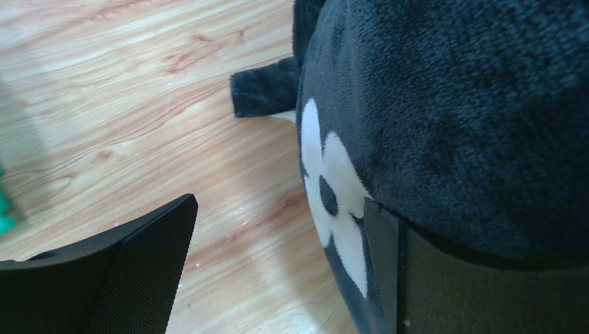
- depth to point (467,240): 7.6 cm
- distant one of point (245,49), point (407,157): point (245,49)
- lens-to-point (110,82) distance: 26.5 cm
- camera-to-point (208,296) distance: 22.4 cm
